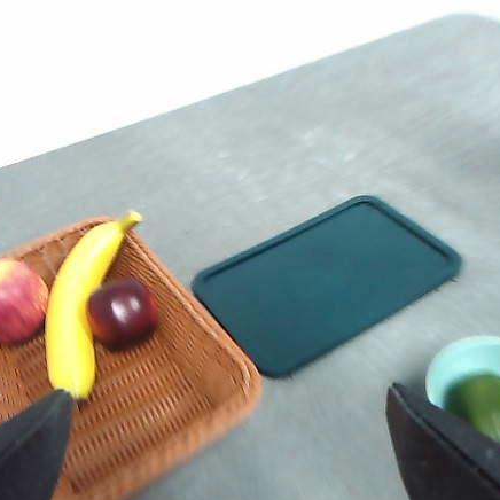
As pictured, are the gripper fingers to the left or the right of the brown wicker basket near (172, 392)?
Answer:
right
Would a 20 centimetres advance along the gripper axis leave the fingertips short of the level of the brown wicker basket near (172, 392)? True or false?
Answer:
true
